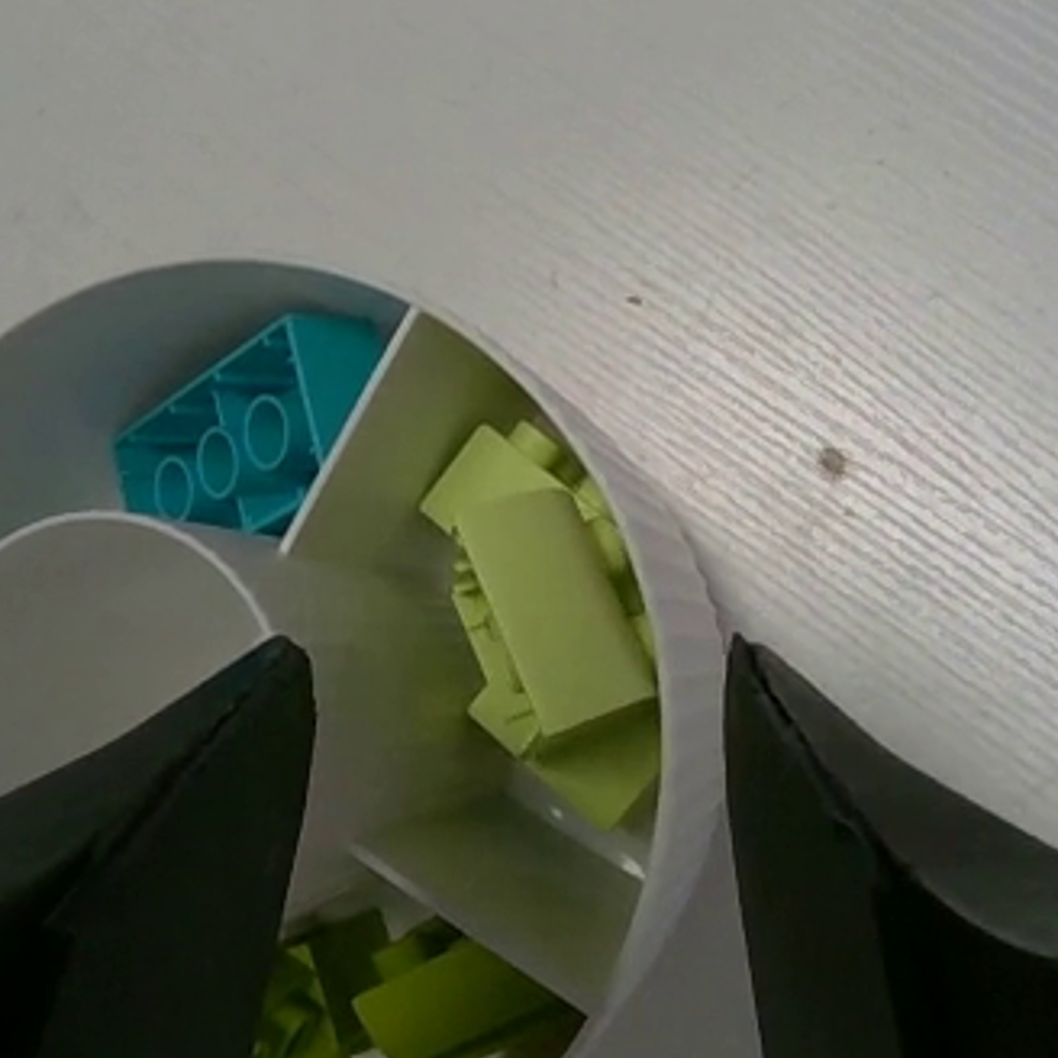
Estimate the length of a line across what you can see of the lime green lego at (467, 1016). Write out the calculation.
Actual span ≈ 1.8 cm
Edges: (441, 952), (484, 1056)
Apparent span = √((484 - 441)² + (1056 - 952)²) = 113 px
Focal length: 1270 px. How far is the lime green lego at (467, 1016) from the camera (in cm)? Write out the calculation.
Depth = focal length · actual span / apparent span = 1270 · 1.8 / 113 = 20.2 cm
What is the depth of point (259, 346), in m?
0.216
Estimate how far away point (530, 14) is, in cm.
28.9
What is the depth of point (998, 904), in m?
0.075
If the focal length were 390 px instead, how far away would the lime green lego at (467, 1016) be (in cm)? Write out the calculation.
Depth = focal length · actual span / apparent span = 390 · 1.8 / 113 = 6.2 cm
